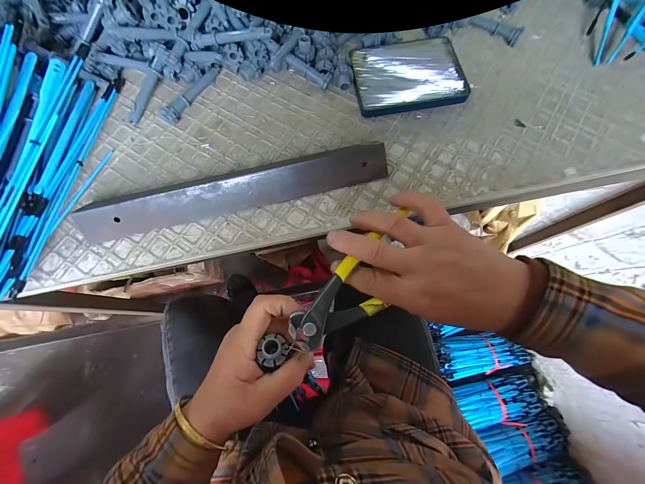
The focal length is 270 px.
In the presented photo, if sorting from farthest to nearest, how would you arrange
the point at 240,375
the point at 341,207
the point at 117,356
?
the point at 117,356
the point at 341,207
the point at 240,375

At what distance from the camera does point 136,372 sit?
3.143ft

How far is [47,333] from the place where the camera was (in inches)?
34.62

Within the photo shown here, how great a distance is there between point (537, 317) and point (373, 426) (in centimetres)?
22.2

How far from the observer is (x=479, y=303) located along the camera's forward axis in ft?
0.64

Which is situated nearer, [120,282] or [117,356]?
[120,282]

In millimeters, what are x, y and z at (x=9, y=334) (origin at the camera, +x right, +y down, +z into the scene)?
(-1000, 296, 874)

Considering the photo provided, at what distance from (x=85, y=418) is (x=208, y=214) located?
116.5cm

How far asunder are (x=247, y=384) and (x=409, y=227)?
0.569 ft

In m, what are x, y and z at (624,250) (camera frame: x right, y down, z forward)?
(0.666, 0.018, 0.602)

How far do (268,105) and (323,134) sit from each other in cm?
7.8

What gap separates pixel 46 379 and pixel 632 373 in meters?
1.41

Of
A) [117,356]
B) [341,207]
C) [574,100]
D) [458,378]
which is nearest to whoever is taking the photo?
[341,207]

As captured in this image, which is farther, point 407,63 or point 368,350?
point 368,350

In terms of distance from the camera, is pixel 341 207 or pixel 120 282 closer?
pixel 341 207

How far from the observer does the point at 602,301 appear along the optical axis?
179mm

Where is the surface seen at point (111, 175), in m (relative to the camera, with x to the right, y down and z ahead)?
(-0.235, -0.074, 0.304)

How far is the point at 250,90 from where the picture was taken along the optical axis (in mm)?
336

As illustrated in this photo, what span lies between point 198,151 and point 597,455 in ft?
4.11

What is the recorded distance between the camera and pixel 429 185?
0.30 metres

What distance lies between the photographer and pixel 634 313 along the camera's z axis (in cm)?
17.4

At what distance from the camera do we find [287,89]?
335 millimetres

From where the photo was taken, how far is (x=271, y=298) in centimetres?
22.6
